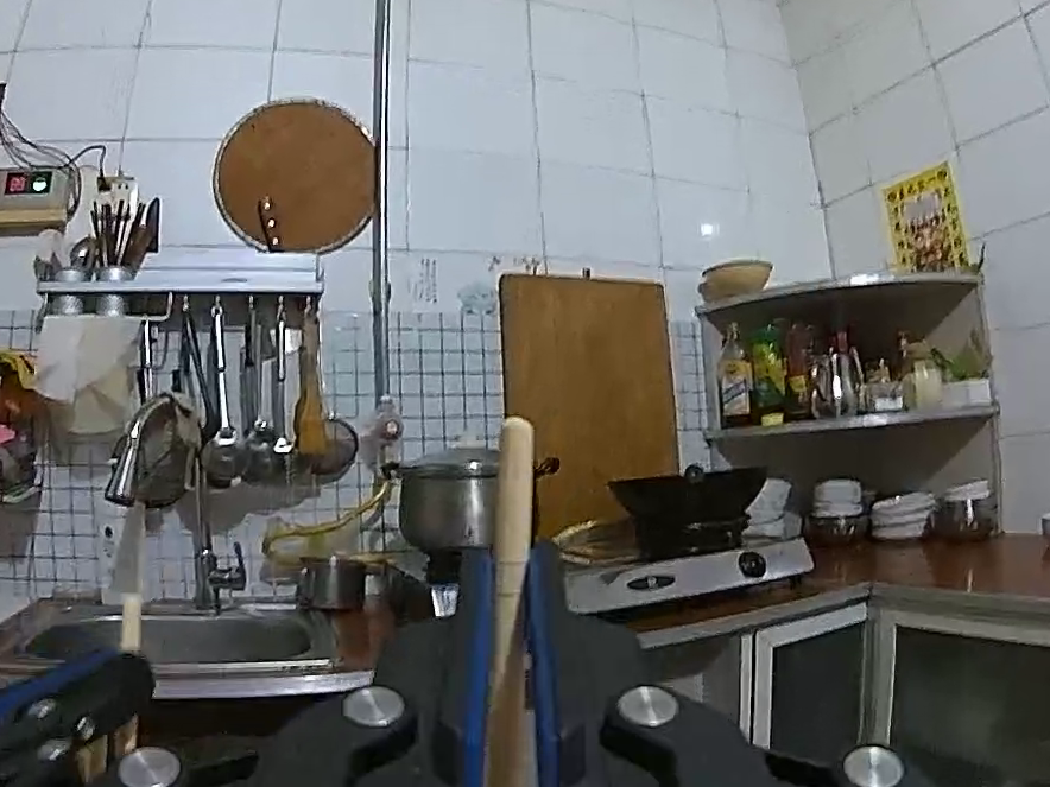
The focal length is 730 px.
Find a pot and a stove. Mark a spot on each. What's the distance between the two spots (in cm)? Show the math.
Pot: pixel (446, 503), depth: about 119.0 cm
Stove: pixel (644, 583), depth: about 112.0 cm
Difference across the image: about 34.0 cm
Depth difference = 119.0 - 112.0 = 7.0 cm
Straight-line distance = sqrt(difference across the image^2 + depth difference^2) = sqrt(34.0^2 + 7.0^2) = 34.7 cm
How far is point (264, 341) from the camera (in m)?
1.405
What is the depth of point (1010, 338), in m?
1.446
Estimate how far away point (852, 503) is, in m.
1.671
